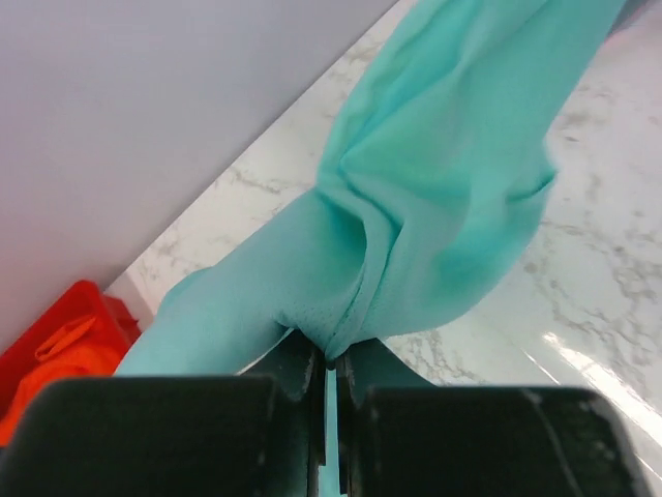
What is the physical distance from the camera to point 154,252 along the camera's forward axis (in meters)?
0.641

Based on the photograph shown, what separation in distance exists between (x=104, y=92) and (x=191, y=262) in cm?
26.1

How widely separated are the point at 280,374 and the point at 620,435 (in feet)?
0.189

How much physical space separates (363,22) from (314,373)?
658 millimetres

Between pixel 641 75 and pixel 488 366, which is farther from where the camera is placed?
pixel 641 75

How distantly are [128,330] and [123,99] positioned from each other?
321 millimetres

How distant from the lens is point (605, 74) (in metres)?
0.516

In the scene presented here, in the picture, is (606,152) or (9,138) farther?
(606,152)

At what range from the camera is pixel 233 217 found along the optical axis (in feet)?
2.022

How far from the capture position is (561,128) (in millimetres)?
514

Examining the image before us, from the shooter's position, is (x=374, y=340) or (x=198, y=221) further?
(x=198, y=221)

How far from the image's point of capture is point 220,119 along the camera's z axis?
0.575 meters

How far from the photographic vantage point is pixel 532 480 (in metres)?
0.029

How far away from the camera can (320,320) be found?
11.3 centimetres

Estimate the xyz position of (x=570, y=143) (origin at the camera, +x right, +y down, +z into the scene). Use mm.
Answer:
(294, -134, 506)

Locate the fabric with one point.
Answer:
[446, 198]

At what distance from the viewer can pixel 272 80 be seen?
584 mm

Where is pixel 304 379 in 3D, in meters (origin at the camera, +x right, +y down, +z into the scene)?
(-0.006, 0.024, 0.074)
